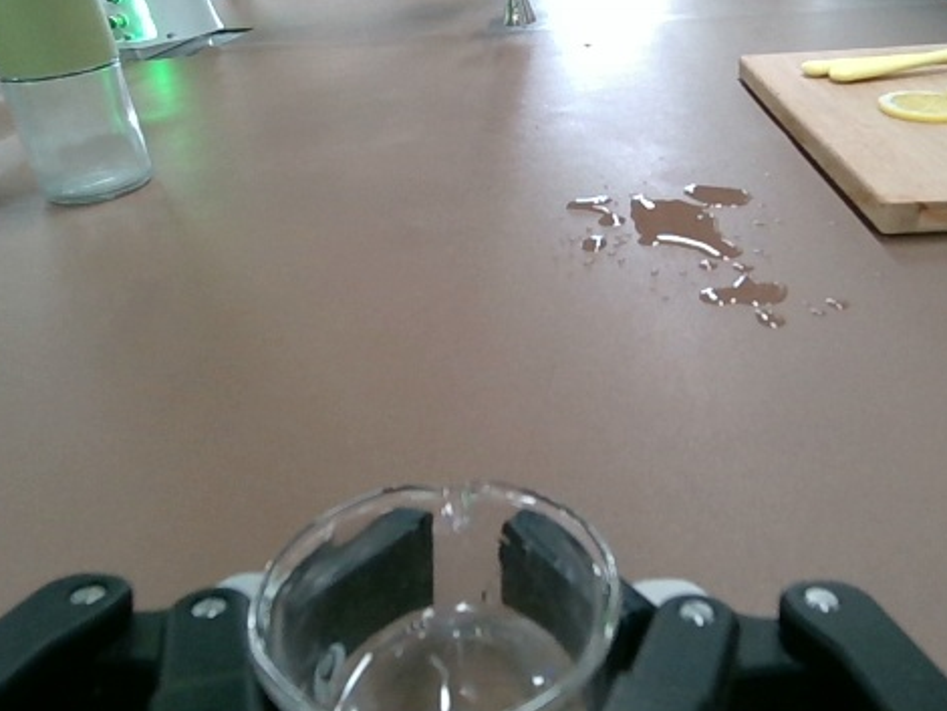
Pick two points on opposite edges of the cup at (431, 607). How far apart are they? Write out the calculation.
Physical span ~ 5.2 cm
Edges: (250, 607), (619, 607)
Span in the image = 619 - 250 = 369 px
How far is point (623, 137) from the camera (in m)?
0.54
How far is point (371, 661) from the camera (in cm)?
12.5
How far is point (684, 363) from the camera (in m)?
0.29
